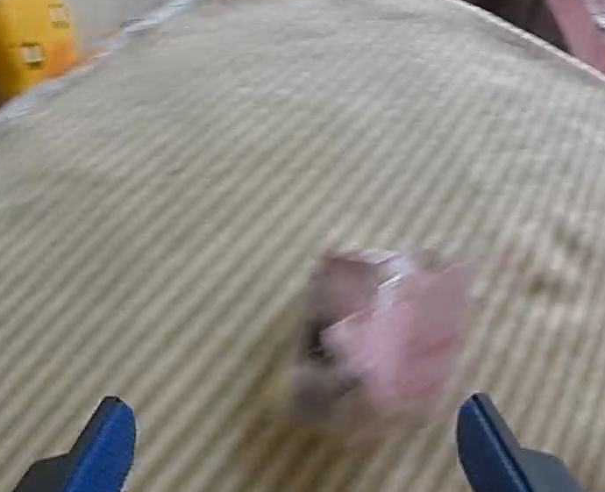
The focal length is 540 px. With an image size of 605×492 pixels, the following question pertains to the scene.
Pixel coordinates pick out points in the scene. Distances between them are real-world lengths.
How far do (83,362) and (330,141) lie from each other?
169 mm

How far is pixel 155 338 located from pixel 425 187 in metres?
0.153

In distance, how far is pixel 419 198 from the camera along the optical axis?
267 millimetres

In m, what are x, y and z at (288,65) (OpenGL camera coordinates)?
(-0.008, 0.114, -0.327)

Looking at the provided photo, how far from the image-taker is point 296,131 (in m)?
0.291

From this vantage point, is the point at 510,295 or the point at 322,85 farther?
the point at 322,85

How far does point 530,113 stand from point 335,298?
214mm

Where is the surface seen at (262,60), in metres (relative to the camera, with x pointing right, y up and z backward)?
(-0.025, 0.117, -0.328)

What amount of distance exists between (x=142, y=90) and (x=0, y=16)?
1.122 feet

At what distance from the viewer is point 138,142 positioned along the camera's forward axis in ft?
0.920

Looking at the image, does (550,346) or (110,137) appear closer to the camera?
(550,346)

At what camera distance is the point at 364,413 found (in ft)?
0.589

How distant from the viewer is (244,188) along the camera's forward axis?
26.5 cm

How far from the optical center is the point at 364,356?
177 millimetres

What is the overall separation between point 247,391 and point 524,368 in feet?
0.388

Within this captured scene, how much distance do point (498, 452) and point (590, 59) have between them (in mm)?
518

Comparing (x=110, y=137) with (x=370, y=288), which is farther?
(x=110, y=137)

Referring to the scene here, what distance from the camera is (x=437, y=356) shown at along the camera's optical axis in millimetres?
185

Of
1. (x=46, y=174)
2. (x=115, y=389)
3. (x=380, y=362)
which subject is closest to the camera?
(x=380, y=362)

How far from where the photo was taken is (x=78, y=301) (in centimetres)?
22.2

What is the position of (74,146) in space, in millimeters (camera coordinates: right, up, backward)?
(-126, 56, -277)

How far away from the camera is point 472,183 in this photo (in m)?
0.278

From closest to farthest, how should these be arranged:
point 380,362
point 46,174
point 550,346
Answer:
point 380,362 → point 550,346 → point 46,174
